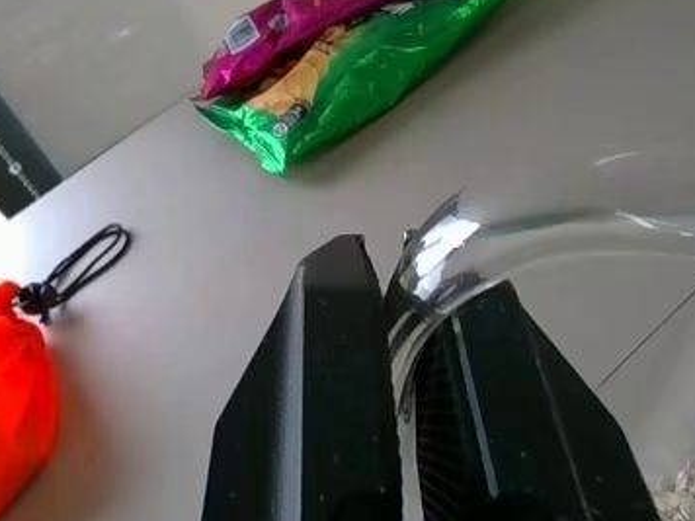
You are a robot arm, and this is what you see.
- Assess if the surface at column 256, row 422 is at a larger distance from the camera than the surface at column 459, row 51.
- no
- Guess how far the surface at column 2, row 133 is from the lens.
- about 627 millimetres
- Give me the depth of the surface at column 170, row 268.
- about 381 millimetres
